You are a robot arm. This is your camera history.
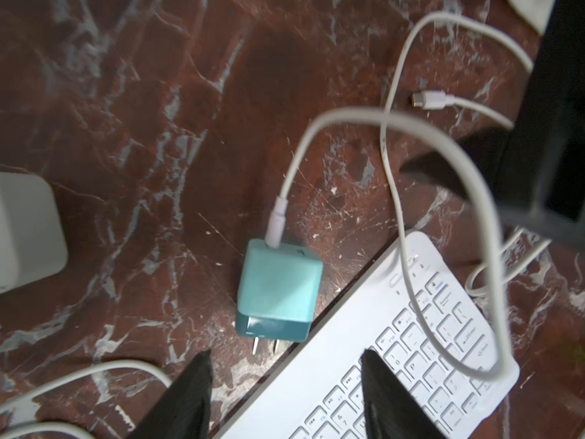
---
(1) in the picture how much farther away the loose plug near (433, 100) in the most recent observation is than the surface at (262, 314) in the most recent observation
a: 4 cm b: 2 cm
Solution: a: 4 cm
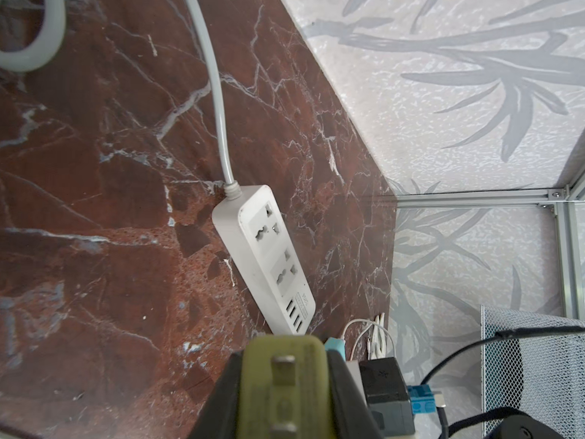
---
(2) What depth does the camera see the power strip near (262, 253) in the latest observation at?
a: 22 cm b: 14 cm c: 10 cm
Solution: a: 22 cm
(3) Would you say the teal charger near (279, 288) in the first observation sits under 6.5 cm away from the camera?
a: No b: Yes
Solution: a: No
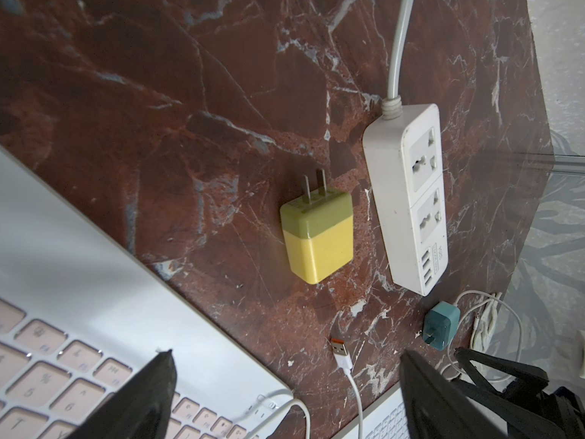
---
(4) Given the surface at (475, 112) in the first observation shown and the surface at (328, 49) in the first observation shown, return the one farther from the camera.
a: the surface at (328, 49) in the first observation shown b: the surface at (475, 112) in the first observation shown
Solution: b: the surface at (475, 112) in the first observation shown
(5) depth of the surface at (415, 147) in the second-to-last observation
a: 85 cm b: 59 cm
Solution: b: 59 cm
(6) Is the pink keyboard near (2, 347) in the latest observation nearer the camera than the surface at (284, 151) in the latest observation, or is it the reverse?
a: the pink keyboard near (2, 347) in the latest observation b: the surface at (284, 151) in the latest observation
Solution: a: the pink keyboard near (2, 347) in the latest observation
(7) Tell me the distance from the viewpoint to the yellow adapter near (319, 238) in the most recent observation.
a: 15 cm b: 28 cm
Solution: a: 15 cm
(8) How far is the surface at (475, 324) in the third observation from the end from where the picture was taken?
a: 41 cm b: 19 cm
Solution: b: 19 cm
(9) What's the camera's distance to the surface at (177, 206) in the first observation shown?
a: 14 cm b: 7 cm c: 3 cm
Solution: a: 14 cm
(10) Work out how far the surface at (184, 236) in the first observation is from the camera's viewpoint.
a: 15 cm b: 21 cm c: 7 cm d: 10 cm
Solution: a: 15 cm
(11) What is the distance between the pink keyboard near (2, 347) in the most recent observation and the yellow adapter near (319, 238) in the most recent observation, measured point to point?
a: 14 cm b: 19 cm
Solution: a: 14 cm
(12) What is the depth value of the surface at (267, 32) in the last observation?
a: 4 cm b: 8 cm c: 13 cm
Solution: c: 13 cm
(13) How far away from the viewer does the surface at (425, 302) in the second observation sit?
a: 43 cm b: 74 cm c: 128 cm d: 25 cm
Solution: b: 74 cm
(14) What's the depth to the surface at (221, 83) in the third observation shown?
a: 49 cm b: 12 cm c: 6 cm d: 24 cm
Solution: b: 12 cm
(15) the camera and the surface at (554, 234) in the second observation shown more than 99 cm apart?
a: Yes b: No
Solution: b: No
